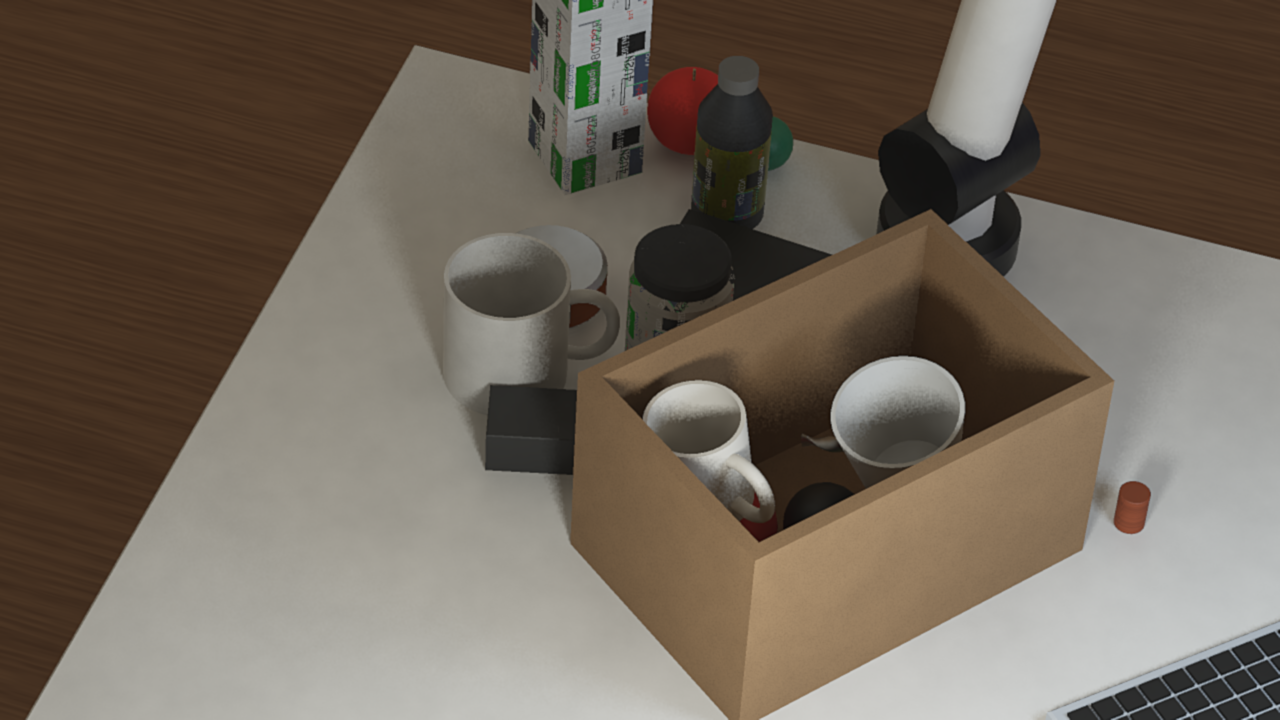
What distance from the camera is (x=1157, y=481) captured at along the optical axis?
2.699 metres

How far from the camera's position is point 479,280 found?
107.57 inches

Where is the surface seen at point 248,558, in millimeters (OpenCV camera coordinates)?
(-271, 138, 2609)

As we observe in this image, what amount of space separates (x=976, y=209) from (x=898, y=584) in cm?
38.6

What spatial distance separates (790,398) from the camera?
2.662 metres

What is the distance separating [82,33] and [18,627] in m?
0.833

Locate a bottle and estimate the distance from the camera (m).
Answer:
[733,146], 2.798 m

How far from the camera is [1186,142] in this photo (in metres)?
3.959

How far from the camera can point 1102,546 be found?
2.652 m

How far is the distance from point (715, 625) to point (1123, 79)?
167.9 cm

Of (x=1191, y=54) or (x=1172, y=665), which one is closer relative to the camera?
(x=1172, y=665)

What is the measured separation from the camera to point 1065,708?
2.528 m

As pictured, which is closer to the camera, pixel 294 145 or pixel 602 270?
pixel 602 270

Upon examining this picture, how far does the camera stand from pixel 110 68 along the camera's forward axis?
13.017ft

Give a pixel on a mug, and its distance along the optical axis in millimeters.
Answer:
(712,444), 2575 millimeters

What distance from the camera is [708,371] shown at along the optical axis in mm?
2581

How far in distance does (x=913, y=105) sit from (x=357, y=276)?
1.289 meters

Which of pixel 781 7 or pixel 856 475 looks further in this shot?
pixel 781 7

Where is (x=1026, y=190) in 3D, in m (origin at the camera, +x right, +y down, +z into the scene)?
(0.400, -0.175, 3.895)
